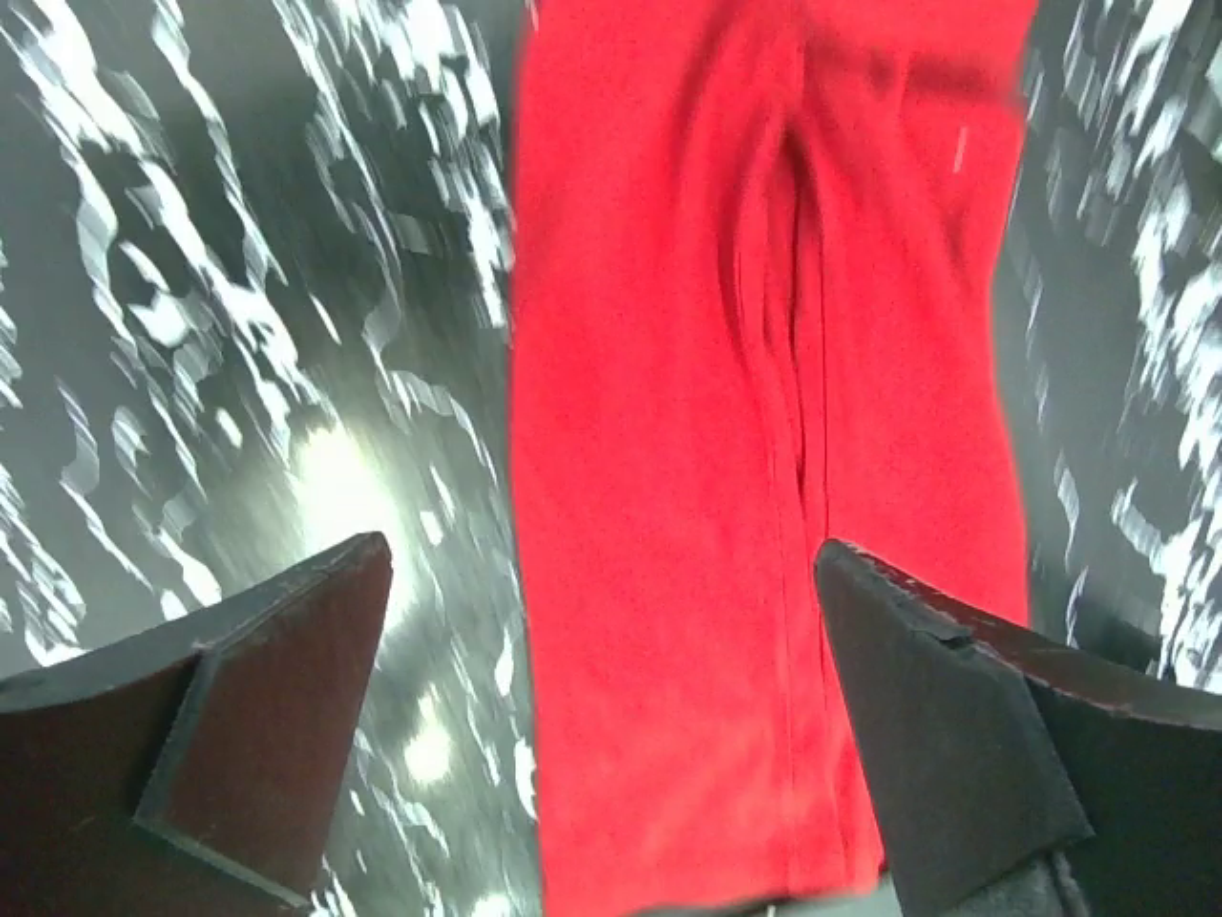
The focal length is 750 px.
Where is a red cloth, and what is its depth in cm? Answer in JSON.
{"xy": [760, 190], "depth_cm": 29.2}
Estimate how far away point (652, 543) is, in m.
0.327
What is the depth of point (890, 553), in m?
0.343
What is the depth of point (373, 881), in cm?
34.3
